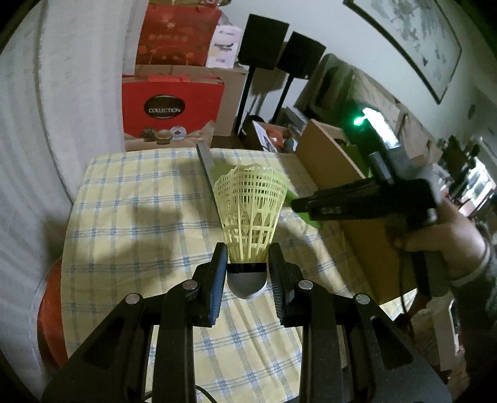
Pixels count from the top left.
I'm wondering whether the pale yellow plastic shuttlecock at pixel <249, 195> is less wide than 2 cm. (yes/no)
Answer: No
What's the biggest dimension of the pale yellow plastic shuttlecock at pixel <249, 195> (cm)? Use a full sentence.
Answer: The actual length of the pale yellow plastic shuttlecock at pixel <249, 195> is close to 6.2 cm.
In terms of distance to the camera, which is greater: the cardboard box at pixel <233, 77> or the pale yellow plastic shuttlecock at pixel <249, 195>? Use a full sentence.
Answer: Between the cardboard box at pixel <233, 77> and the pale yellow plastic shuttlecock at pixel <249, 195>, the greater distance from the camera belongs to the cardboard box.
